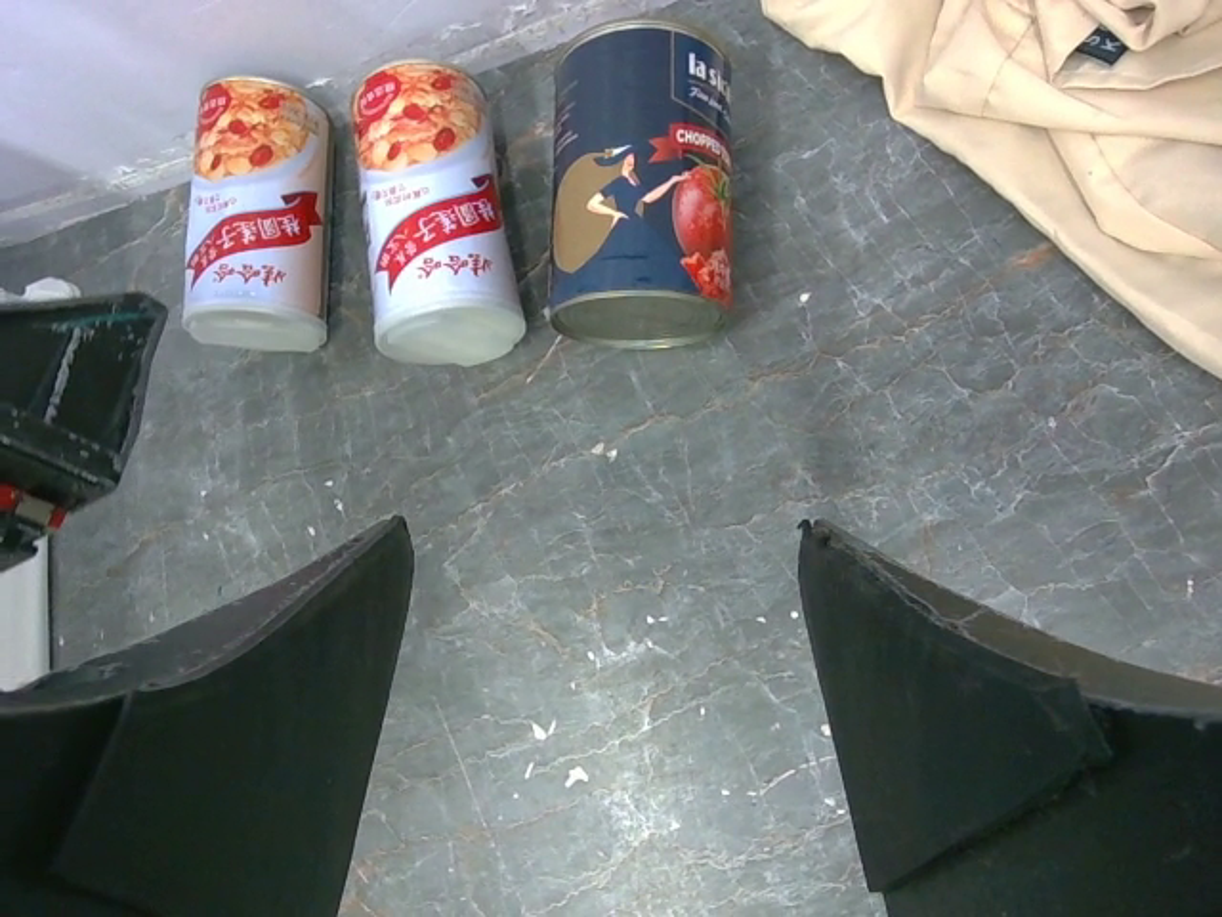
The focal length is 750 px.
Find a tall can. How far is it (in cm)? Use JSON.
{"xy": [260, 182], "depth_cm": 35.0}
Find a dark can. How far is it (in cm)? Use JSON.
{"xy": [642, 85], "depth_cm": 27.5}
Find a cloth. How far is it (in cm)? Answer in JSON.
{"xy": [1104, 151], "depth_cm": 27.0}
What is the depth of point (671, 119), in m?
0.274
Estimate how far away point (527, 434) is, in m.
0.352
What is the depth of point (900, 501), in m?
0.294
